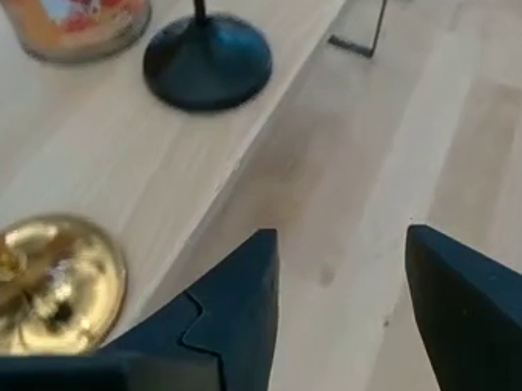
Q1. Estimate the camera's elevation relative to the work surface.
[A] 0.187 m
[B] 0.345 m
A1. B

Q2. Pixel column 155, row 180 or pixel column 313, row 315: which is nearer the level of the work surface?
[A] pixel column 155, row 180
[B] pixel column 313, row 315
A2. B

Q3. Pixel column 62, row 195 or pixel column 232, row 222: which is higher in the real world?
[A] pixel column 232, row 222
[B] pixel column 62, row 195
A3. B

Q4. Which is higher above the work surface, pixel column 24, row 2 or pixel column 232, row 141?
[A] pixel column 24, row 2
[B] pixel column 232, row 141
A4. A

